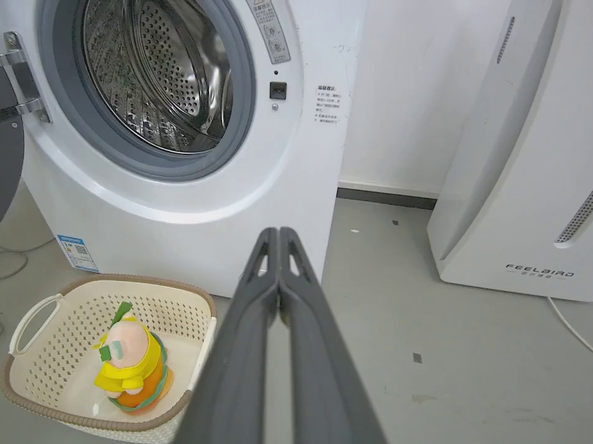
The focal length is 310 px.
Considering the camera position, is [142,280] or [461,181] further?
[461,181]

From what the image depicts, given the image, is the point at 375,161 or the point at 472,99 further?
the point at 375,161

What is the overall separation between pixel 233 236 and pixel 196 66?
0.488 meters

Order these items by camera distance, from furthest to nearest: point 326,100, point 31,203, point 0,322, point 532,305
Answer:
point 31,203 → point 532,305 → point 0,322 → point 326,100

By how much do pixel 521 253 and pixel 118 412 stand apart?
85.3 centimetres

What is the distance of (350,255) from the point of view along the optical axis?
0.867m

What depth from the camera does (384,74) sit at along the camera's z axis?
2.745 ft

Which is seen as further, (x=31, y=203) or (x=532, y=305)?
(x=31, y=203)

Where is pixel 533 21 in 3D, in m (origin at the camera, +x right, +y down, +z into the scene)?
(0.379, -0.321, 0.490)

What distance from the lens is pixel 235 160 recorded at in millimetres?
483

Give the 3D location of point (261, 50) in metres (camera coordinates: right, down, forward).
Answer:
(-0.045, -0.219, 0.380)

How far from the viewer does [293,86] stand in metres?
0.399

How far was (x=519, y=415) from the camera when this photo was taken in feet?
1.835

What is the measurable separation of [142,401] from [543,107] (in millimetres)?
800

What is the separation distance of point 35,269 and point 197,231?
0.549m

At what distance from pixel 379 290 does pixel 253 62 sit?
23.57 inches

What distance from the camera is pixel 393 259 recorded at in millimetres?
865

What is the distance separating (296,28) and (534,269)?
28.49 inches

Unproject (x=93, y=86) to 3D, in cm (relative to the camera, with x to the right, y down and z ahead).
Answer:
(-36.8, -24.8, 51.3)

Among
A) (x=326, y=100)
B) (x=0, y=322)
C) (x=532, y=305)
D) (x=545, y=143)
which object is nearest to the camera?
(x=326, y=100)

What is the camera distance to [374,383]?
0.591 m

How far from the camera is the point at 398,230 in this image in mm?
965

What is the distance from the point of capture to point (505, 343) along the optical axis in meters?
0.676
